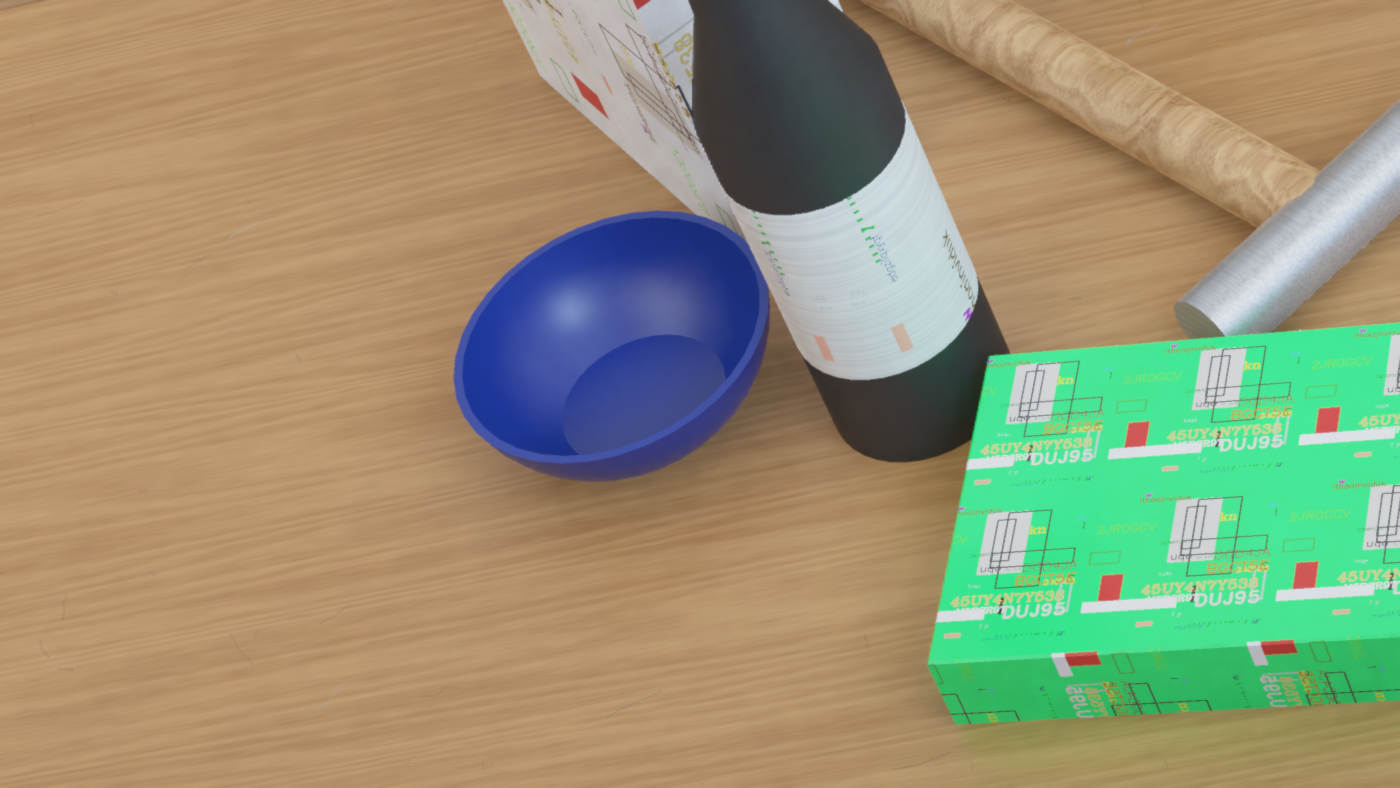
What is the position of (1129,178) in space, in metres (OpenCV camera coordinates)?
(0.138, -0.069, 1.668)

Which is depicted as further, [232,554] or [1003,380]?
[232,554]

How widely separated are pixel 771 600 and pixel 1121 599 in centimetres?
13.4

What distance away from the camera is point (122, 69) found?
6.157ft

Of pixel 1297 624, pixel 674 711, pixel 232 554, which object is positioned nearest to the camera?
pixel 1297 624

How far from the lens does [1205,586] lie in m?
1.502

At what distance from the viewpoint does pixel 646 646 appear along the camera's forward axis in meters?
1.602

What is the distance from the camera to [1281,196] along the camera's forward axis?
5.269 feet

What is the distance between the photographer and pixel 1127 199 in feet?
5.453

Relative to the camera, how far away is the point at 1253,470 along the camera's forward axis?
5.005 feet

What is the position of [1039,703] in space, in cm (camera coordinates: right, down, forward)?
(10.0, 9.1, 152.2)

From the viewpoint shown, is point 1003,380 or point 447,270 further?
point 447,270

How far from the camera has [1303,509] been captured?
59.41 inches

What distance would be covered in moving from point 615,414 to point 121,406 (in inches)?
7.49

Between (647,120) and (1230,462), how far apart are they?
0.867 feet

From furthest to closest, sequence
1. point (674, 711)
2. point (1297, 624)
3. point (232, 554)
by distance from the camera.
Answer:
point (232, 554), point (674, 711), point (1297, 624)

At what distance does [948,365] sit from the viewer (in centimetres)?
159.2

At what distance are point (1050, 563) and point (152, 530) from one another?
338 millimetres

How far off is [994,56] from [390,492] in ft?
0.801

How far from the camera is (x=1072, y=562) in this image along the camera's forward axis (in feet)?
5.003

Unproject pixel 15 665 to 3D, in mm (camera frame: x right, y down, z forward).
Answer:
(-223, 89, 1689)

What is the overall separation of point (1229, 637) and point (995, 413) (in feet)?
0.414
